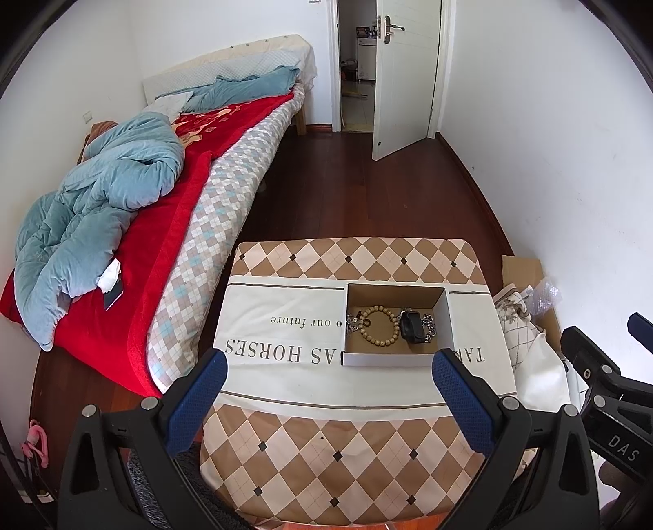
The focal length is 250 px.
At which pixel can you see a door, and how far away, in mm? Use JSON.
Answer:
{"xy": [404, 73], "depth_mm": 1197}

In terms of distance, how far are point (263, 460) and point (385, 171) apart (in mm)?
1661

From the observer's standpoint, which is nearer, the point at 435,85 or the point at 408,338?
the point at 408,338

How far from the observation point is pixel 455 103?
1.401m

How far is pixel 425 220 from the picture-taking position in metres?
1.252

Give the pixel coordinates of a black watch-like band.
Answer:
[410,327]

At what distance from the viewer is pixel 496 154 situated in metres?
1.050

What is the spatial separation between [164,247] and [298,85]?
1605 mm

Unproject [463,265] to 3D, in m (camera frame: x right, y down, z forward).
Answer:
(0.311, -0.026, 0.516)

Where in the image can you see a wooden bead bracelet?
[380,326]

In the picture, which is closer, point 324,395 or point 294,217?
point 324,395

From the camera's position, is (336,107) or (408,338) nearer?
(408,338)

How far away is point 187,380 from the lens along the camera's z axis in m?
0.079

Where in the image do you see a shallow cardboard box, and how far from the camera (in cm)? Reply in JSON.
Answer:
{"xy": [398, 359], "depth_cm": 35.6}

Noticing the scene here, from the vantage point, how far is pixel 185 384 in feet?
0.252

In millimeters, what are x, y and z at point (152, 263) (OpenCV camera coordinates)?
(-411, -30, 483)

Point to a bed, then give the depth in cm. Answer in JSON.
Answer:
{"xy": [196, 228], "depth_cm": 58.6}

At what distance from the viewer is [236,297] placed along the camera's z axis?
490 millimetres

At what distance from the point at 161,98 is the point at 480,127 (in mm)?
2517

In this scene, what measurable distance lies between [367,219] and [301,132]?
4.072 ft

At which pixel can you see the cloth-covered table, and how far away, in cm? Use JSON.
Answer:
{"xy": [327, 457], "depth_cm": 31.3}

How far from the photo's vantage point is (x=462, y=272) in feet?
1.650

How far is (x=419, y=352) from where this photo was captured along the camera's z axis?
0.408m
